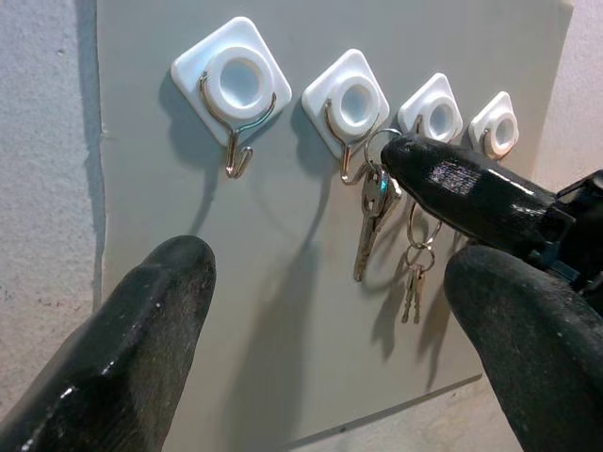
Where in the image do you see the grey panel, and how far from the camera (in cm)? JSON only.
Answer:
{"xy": [282, 310], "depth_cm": 21.5}

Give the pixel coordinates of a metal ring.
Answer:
(368, 149)

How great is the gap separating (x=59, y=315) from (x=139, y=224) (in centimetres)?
5.2

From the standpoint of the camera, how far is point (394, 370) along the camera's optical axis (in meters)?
0.28

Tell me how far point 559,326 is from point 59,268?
175 mm

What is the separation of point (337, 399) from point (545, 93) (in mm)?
277

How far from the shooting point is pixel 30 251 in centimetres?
15.4

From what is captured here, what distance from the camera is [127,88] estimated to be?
0.15 meters

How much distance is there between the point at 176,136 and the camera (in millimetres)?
165

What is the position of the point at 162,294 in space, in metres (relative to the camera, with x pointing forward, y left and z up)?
(0.069, 0.026, -0.012)

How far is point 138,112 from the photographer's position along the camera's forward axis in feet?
0.51

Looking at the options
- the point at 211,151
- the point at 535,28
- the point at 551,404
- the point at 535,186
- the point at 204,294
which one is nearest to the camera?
the point at 551,404

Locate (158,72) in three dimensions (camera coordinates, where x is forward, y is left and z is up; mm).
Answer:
(156, 60, 63)

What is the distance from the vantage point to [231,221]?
0.19 meters

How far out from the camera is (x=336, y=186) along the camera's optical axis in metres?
0.21

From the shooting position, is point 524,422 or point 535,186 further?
point 535,186

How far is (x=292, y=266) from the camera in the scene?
0.21 m

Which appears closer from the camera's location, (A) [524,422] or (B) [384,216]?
(A) [524,422]

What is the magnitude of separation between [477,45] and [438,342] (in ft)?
0.69
